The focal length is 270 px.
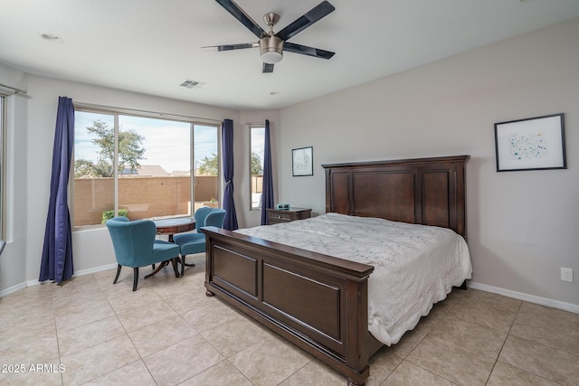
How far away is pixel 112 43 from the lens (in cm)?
283

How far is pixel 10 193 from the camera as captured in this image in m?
3.38

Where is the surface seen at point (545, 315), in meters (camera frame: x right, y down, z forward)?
(2.40, 1.15, 2.53)

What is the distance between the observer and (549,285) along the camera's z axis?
8.93 feet

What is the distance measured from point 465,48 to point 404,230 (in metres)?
2.17

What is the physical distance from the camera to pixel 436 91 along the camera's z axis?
11.2ft

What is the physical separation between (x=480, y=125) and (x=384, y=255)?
216 centimetres

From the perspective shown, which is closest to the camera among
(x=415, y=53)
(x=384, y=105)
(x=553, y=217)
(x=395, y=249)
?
(x=395, y=249)

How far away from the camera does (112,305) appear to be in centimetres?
289

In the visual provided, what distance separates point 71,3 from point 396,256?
3.29 meters

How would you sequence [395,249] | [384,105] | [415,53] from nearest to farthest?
[395,249], [415,53], [384,105]

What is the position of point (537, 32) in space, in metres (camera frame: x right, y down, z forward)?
(2.50, -1.61, 2.73)

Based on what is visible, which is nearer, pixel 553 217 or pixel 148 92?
pixel 553 217

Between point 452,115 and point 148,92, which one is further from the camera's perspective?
point 148,92

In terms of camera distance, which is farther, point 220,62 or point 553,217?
point 220,62

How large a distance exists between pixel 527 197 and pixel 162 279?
4.40m

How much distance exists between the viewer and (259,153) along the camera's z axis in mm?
5703

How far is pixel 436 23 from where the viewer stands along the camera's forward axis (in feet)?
8.45

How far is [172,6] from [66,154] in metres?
2.71

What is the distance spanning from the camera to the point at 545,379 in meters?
1.74

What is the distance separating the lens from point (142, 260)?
3.24m

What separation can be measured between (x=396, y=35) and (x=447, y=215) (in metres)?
2.08

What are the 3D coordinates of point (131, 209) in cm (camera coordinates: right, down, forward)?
(-262, 27, 451)
